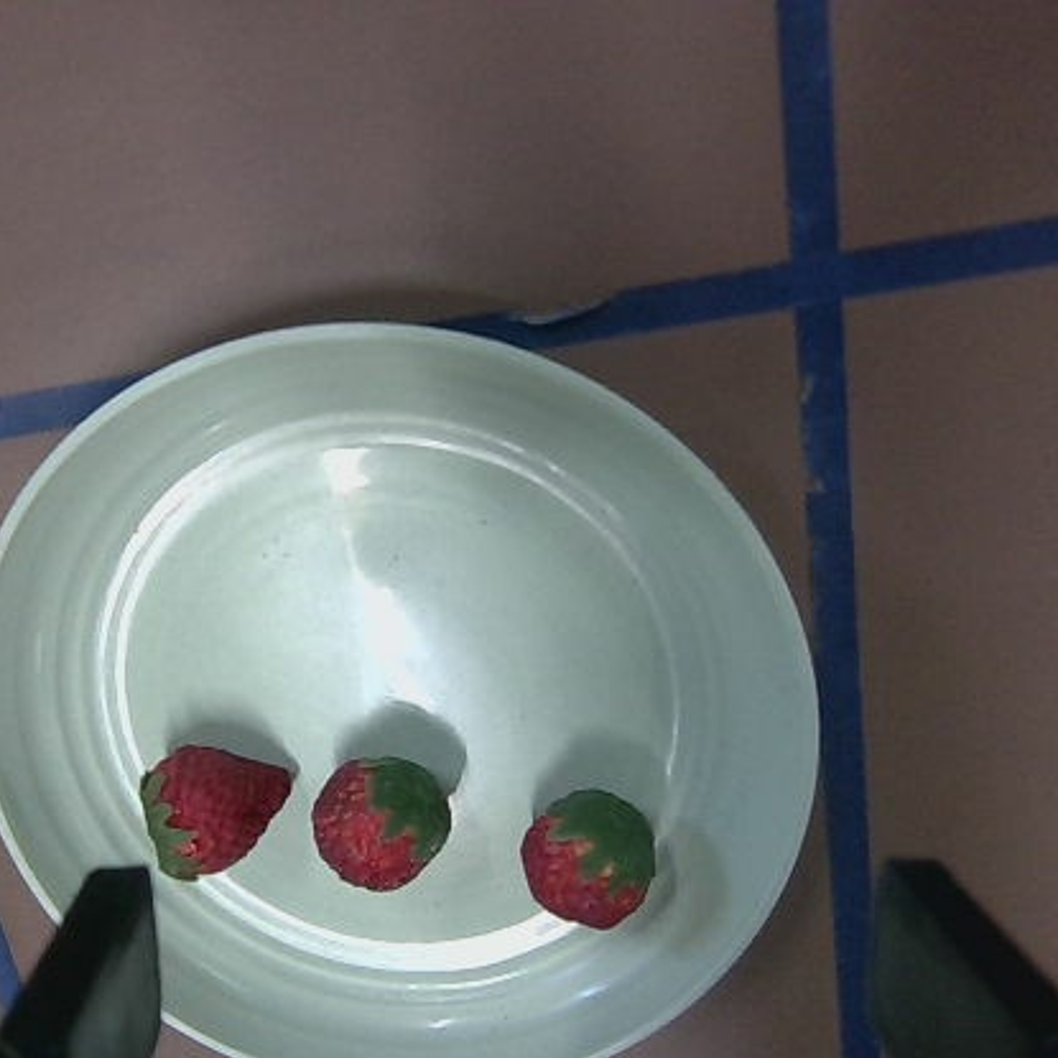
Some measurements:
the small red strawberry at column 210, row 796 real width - 30 millimeters
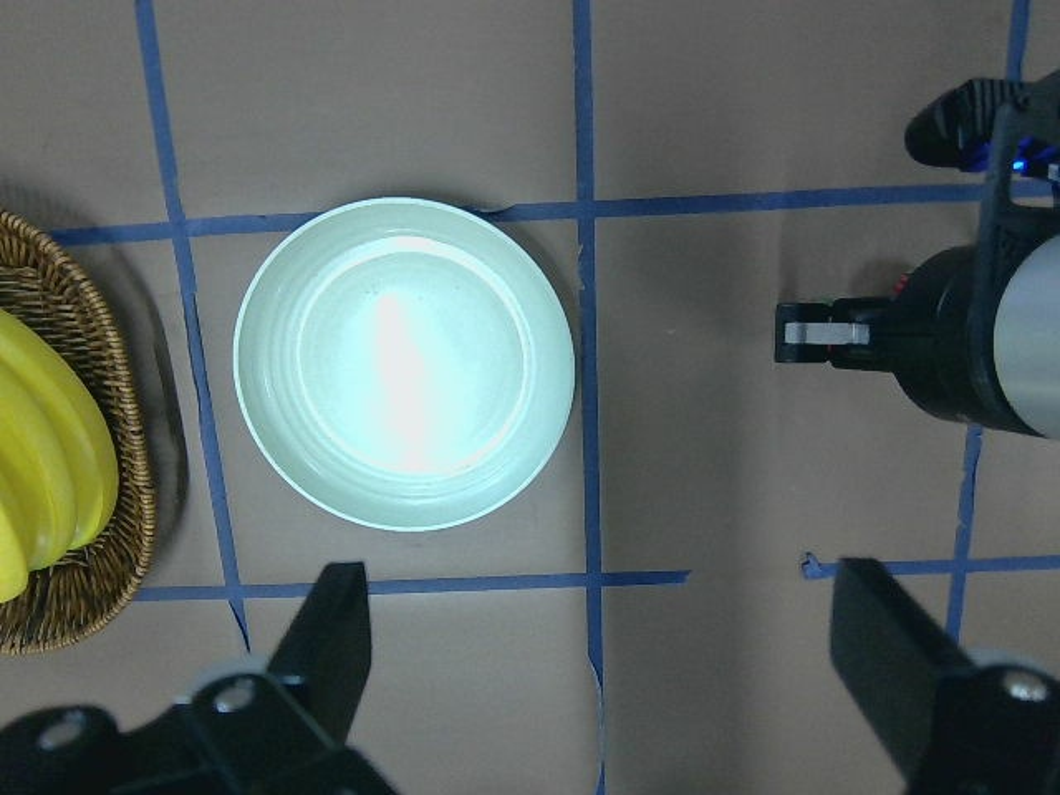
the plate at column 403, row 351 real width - 197 millimeters
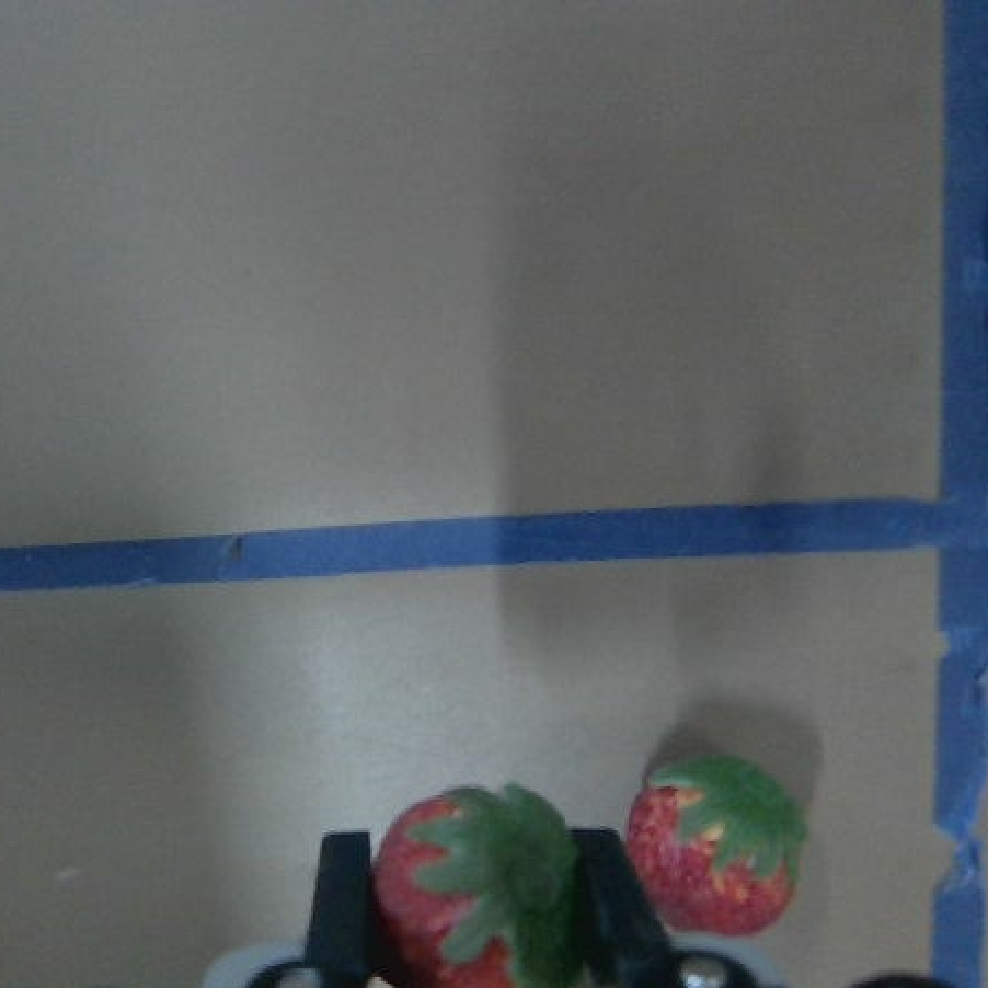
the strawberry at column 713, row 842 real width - 29 millimeters
